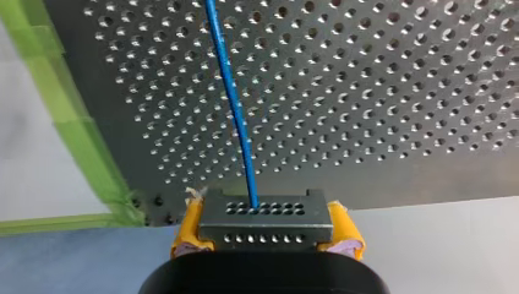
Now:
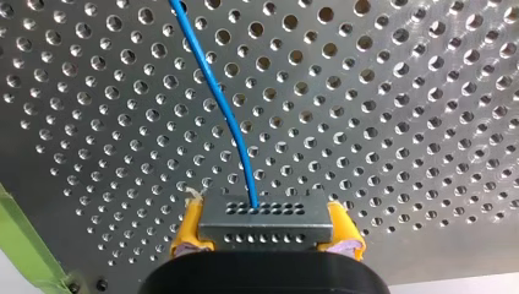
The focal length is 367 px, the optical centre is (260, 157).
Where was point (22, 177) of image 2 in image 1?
[101, 104]
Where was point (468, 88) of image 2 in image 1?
[475, 29]
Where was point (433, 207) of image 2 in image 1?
[441, 135]
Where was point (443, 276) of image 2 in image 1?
[448, 198]
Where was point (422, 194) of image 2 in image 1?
[433, 123]
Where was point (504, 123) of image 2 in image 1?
[505, 59]
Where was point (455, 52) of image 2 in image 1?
out of view
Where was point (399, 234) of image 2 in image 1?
[411, 159]
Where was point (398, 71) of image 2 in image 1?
[416, 13]
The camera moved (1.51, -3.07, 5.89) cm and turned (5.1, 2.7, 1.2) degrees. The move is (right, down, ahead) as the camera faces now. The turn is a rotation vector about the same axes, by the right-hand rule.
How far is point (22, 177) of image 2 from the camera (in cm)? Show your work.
Same point in image 1: (101, 104)
Lens distortion: small
With the camera's turn undone = (101, 104) rotated by (-5.1, -2.7, -1.2) degrees = (81, 140)
Parallax in x = 81 − 22 = 59 px
Pixels from centre = 81 − 260 = -179 px
Depth = (focal length × move right − pixels from centre × move ahead) / parallax = (367 × 1.51 − (-179) × 5.89) / 59 = (554.17 − (-1054.31)) / 59 = 1608.48 / 59 = 27.3 cm
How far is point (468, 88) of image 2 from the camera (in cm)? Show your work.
Same point in image 1: (475, 29)
Lens distortion: small
With the camera's turn undone = (475, 29) rotated by (-5.1, -2.7, -1.2) degrees = (445, 63)
Parallax in y = 63 − 88 = -25 px
Pixels from centre = 63 − 157 = -94 px
Depth = (focal length × move down − pixels from centre × move ahead) / parallax = (367 × (-3.07) − (-94) × 5.89) / (-25) = (-1126.69 − (-553.66)) / (-25) = -573.03 / (-25) = 22.9 cm
